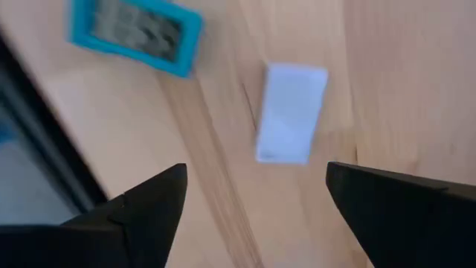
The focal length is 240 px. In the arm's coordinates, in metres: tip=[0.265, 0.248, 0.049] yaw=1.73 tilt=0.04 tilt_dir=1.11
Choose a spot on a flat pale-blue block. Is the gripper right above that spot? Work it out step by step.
Flat pale-blue block: at (292, 112)
Where the gripper would land: (250, 127)
Error right in the image ≈ 0.025 m
Error up in the image ≈ 0.015 m
Image right, in the arm's axes = (cos(yaw), sin(yaw)) = (cos(1.73), sin(1.73)) = (-0.159, 0.987)
Image up, in the arm's axes = (-sin(yaw), cos(yaw)) = (-0.987, -0.159)
Move = error right × image right + error up × image up = 0.025 × (-0.159, 0.987) + 0.015 × (-0.987, -0.159) = (-0.019, 0.022) m
Target = tip + move = (0.265, 0.248) + (-0.019, 0.022) = (0.246, 0.270) m
Length of the move = √((-0.019)² + 0.022²) = 0.029 m
Lined up (within 0.02 m)? 0.029 ≥ 0.02, so no
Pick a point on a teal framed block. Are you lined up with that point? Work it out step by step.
Teal framed block: at (135, 33)
Where the gripper would land: (250, 127)
Error right in the image ≈ -0.063 m
Error up in the image ≈ 0.059 m
Image right, in the arm's axes = (cos(yaw), sin(yaw)) = (cos(1.73), sin(1.73)) = (-0.159, 0.987)
Image up, in the arm's axes = (-sin(yaw), cos(yaw)) = (-0.987, -0.159)
Move = error right × image right + error up × image up = -0.063 × (-0.159, 0.987) + 0.059 × (-0.987, -0.159) = (-0.048, -0.072) m
Target = tip + move = (0.265, 0.248) + (-0.048, -0.072) = (0.217, 0.176) m
Length of the move = √((-0.048)² + (-0.072)²) = 0.087 m
Lined up (within 0.02 m)? 0.087 ≥ 0.02, so no
